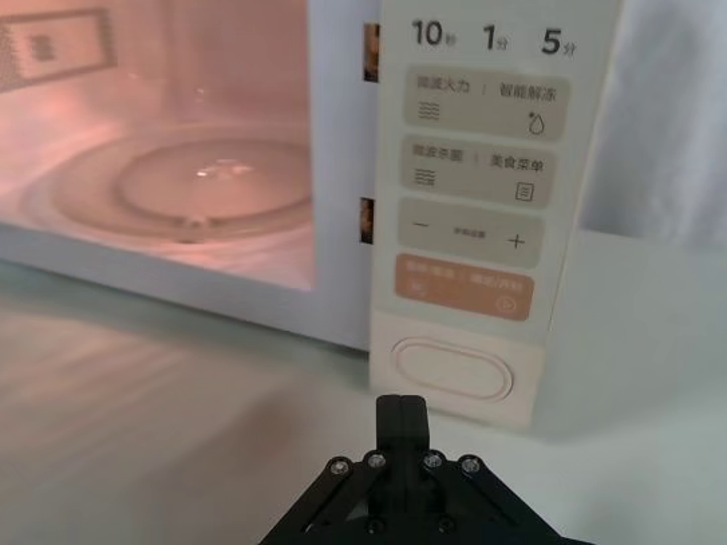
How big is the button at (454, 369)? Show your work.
Actual size ≈ 5.7 cm
Edge pixels: (393, 355), (513, 383)
Apparent size = √((513 - 393)² + (383 - 355)²) = 123 px
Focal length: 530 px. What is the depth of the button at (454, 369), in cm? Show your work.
Depth = focal length · actual size / apparent size = 530 · 5.7 / 123 = 24.6 cm
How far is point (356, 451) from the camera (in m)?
0.26
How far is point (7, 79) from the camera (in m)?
0.41
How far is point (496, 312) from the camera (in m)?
0.23
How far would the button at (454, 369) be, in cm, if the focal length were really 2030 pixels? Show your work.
Depth = focal length · actual size / apparent size = 2030 · 5.7 / 123 = 94.1 cm
